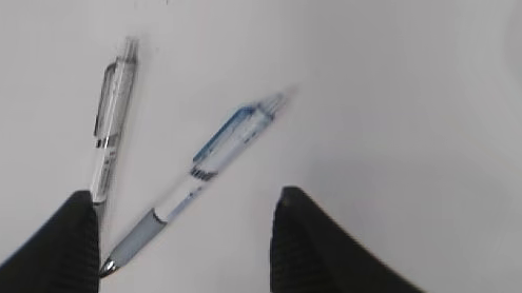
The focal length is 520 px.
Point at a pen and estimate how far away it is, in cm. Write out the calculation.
Pixel: (119, 73)
Edge pixels: (95, 125), (122, 131)
Span in the image = sqrt((122 - 95)**2 + (131 - 125)**2) = 28 px
Physical span ~ 1.5 cm
Depth = focal length * physical span / span in the image = 520 * 1.5 / 28 = 27.9 cm
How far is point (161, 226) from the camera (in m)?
0.279
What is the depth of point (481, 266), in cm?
24.9
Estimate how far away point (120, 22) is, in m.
0.276
